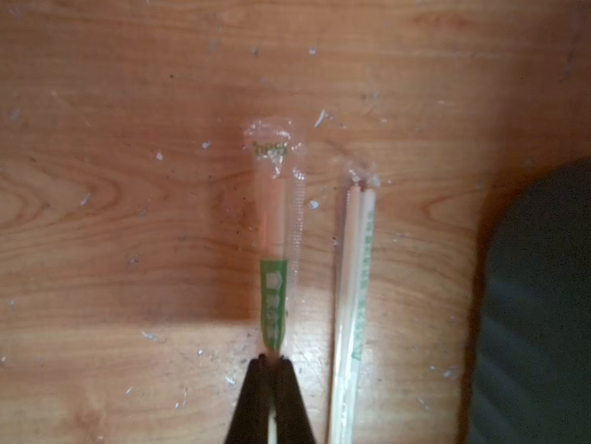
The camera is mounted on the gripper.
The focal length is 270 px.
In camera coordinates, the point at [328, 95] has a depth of 12 cm.
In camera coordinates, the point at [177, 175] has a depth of 11 cm.
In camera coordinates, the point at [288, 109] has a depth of 12 cm.
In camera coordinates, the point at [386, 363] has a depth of 14 cm.
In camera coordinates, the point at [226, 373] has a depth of 13 cm.
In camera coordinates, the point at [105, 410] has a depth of 12 cm.
